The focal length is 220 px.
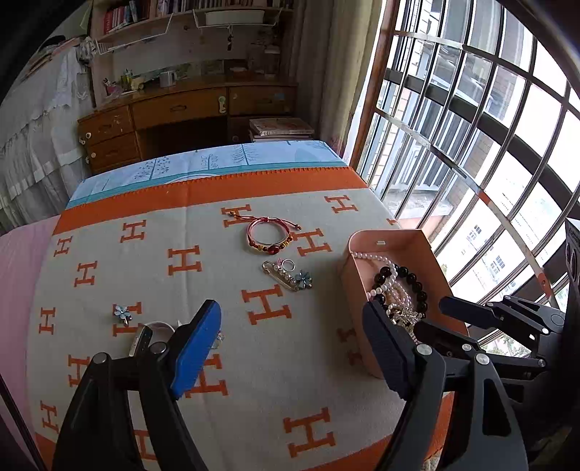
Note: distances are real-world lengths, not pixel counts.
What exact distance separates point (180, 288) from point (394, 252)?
0.296 meters

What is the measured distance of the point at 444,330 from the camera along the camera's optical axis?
0.393 feet

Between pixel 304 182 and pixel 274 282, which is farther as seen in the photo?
pixel 304 182

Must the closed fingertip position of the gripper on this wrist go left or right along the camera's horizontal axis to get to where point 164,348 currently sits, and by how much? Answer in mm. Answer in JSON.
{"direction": "left", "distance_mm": 49}

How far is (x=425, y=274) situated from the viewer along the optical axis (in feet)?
0.885

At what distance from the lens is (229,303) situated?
240 millimetres

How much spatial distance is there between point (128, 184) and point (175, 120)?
2.407 feet

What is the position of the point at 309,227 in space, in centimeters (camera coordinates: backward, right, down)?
(-32.9, 3.1, -2.7)

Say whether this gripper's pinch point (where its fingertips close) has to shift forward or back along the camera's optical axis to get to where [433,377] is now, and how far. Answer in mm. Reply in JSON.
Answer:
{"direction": "back", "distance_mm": 76}

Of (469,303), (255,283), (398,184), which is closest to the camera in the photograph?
(469,303)

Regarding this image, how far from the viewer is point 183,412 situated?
0.506ft

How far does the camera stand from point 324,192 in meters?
0.389

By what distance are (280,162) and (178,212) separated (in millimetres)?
237

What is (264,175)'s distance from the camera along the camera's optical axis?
406mm

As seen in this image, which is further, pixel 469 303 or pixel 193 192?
pixel 193 192

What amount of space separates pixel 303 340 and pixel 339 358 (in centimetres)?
4.4

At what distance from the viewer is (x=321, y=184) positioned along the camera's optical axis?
404 millimetres

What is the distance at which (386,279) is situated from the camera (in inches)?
10.55

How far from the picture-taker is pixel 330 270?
283mm

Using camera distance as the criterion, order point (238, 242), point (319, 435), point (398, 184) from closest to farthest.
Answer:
1. point (319, 435)
2. point (238, 242)
3. point (398, 184)

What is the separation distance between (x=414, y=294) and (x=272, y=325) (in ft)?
0.632

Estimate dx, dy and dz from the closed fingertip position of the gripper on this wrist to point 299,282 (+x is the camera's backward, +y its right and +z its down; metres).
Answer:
(-0.135, 0.013, 0.009)

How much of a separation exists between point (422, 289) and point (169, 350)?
1.014ft

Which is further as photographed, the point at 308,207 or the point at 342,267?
the point at 308,207

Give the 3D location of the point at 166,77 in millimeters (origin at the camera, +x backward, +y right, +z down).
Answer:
(-763, -625, -857)

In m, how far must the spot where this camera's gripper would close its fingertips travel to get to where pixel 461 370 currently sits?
0.101

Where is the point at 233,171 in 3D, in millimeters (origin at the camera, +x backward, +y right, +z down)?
(-411, -108, -145)
